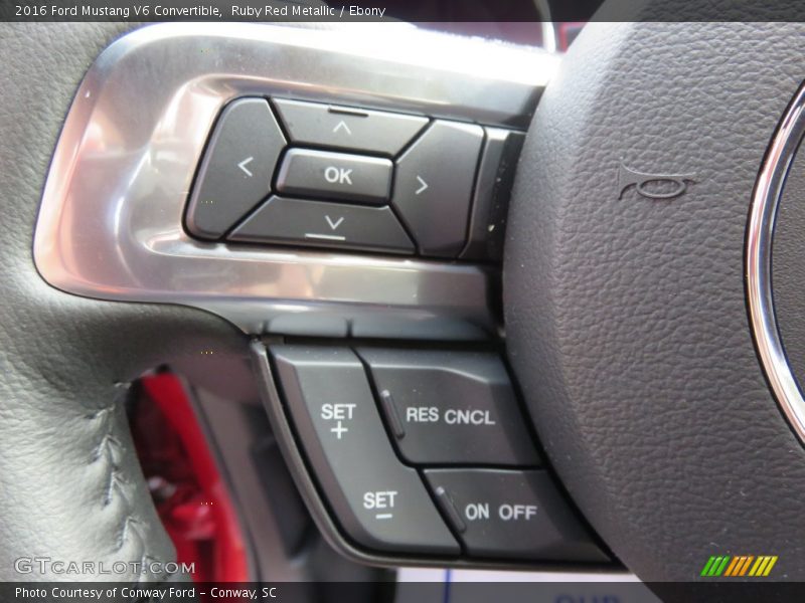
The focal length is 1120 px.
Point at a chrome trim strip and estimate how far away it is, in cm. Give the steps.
Position in the image: (167, 144)
Opposite edges: (42, 200), (529, 120)
Size in pixels = sqrt((529 - 42)^2 + (200 - 120)^2) = 494 px
Actual size ≈ 8.0 cm
Depth = focal length * actual size / size in pixels = 1120 * 8.0 / 494 = 18.1 cm
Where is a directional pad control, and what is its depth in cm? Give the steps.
Position in the image: (354, 179)
Opposite edges: (197, 173), (508, 191)
Size in pixels = sqrt((508 - 197)^2 + (191 - 173)^2) = 312 px
Actual size ≈ 5.2 cm
Depth = focal length * actual size / size in pixels = 1120 * 5.2 / 312 = 18.7 cm
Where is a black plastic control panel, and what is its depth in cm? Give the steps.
Position in the image: (426, 453)
Opposite edges: (272, 360), (604, 562)
Size in pixels = sqrt((604 - 272)^2 + (562 - 360)^2) = 389 px
Actual size ≈ 6.6 cm
Depth = focal length * actual size / size in pixels = 1120 * 6.6 / 389 = 19.0 cm
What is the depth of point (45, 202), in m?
0.17
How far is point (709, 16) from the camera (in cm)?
17.5
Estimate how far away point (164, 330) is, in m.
0.18
